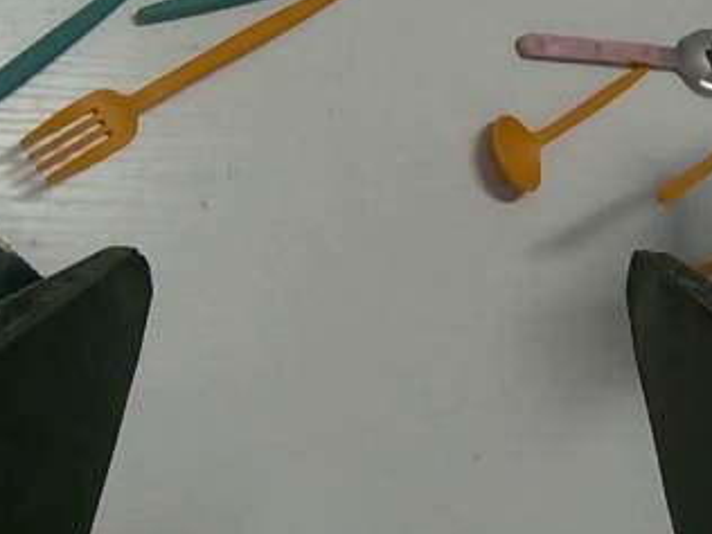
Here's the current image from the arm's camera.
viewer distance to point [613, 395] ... 482 mm.
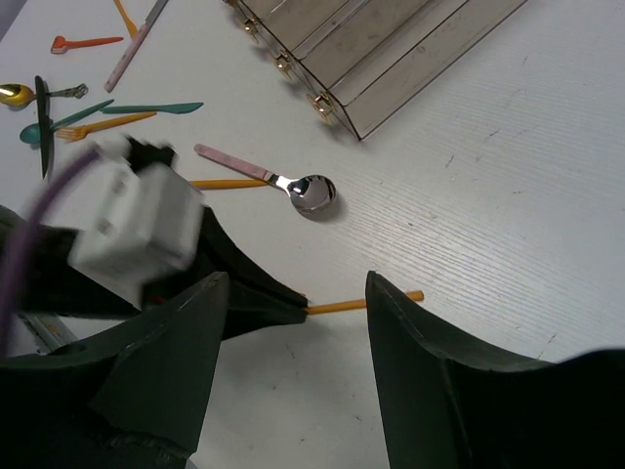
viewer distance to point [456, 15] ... 325 mm.
